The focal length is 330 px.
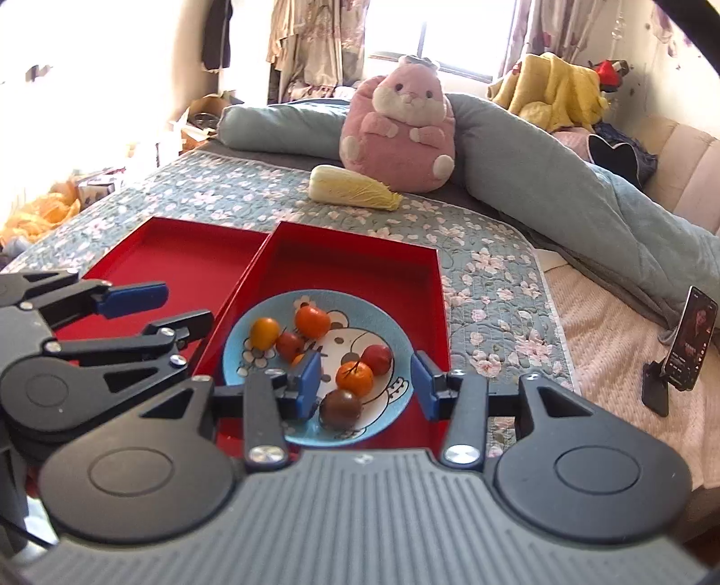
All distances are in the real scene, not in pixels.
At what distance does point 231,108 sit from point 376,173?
568 mm

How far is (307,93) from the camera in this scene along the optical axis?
2.138m

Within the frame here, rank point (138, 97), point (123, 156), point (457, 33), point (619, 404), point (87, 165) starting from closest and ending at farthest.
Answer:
point (619, 404)
point (87, 165)
point (123, 156)
point (138, 97)
point (457, 33)

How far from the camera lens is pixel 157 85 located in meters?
1.533

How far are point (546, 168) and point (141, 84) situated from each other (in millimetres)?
2075

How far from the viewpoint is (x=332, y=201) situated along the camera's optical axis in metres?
0.706

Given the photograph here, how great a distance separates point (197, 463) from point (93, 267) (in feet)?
1.609

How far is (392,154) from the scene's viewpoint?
0.778 meters

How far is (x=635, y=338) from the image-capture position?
0.483 meters

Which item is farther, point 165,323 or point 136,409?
point 165,323

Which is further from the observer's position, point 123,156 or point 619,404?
point 123,156

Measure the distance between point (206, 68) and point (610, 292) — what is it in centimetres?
263.2

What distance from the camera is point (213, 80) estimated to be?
6.754ft

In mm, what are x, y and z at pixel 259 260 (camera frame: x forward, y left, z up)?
(406, 131, 21)

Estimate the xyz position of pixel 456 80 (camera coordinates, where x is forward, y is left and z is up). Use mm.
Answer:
(2169, -701, 1497)

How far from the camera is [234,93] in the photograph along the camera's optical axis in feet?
7.218

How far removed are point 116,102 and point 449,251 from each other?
1874mm

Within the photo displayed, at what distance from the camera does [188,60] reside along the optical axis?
5.636ft

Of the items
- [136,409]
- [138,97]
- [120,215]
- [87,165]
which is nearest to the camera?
[136,409]

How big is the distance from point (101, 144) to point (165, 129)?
47.5 centimetres

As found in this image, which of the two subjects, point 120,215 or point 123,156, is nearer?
point 120,215

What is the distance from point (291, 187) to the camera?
76.7cm

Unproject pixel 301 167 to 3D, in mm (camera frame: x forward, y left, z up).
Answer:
(888, 177, 305)
